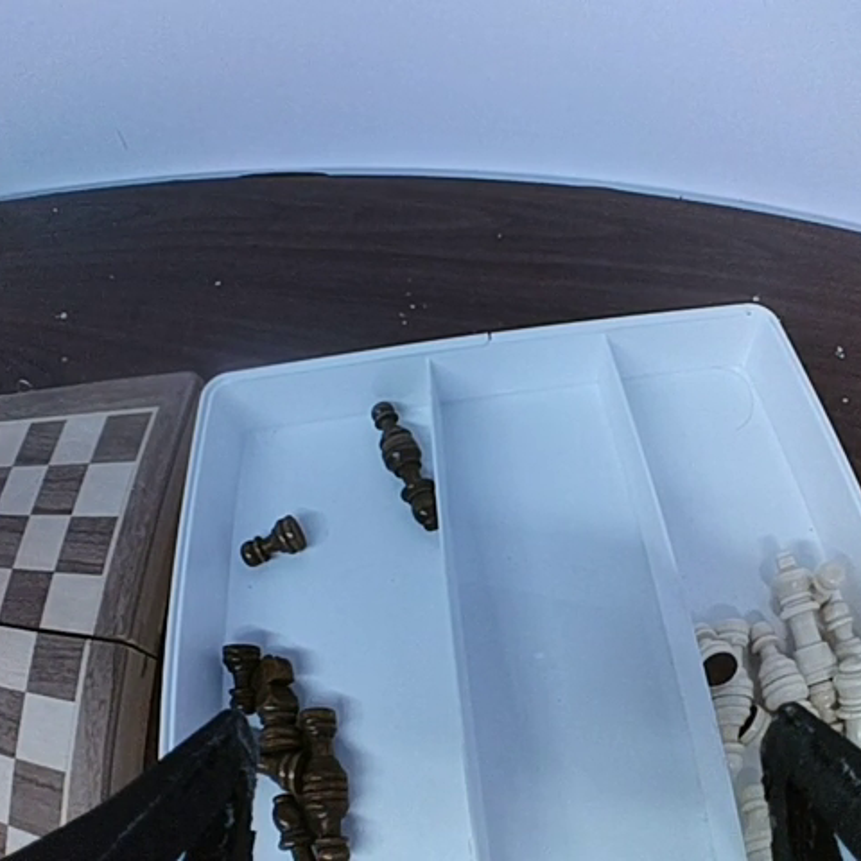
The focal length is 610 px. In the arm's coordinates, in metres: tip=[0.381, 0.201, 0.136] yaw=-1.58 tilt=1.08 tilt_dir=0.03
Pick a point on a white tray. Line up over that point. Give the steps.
White tray: at (530, 539)
Spot straight below the gripper: (535, 792)
Offset right in the image ≈ 0.001 m
Offset up in the image ≈ 0.102 m
Image right, in the arm's axes = (cos(yaw), sin(yaw)) = (cos(-1.58), sin(-1.58)) = (-0.009, -1.000)
Image up, in the arm's axes = (-sin(yaw), cos(yaw)) = (1.000, -0.009)
Move = offset right * image right + offset up * image up = 0.001 * (-0.009, -1.000) + 0.102 * (1.000, -0.009) = (0.102, -0.002) m
New position = tip + move = (0.381, 0.201) + (0.102, -0.002) = (0.483, 0.199) m
Distance to move = sqrt(0.102^2 + (-0.002)^2) = 0.102 m
Already lined up (within 0.02 m)? 0.102 >= 0.02, so no
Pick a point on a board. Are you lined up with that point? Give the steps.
Board: at (26, 521)
Spot straight below the gripper: (535, 792)
Offset right in the image ≈ -0.247 m
Offset up in the image ≈ 0.097 m
Image right, in the arm's axes = (cos(yaw), sin(yaw)) = (cos(-1.58), sin(-1.58)) = (-0.009, -1.000)
Image up, in the arm's axes = (-sin(yaw), cos(yaw)) = (1.000, -0.009)
Move = offset right * image right + offset up * image up = -0.247 * (-0.009, -1.000) + 0.097 * (1.000, -0.009) = (0.099, 0.246) m
New position = tip + move = (0.381, 0.201) + (0.099, 0.246) = (0.480, 0.447) m
Distance to move = sqrt(0.099^2 + 0.246^2) = 0.265 m
Lined up (within 0.02 m)? 0.265 >= 0.02, so no
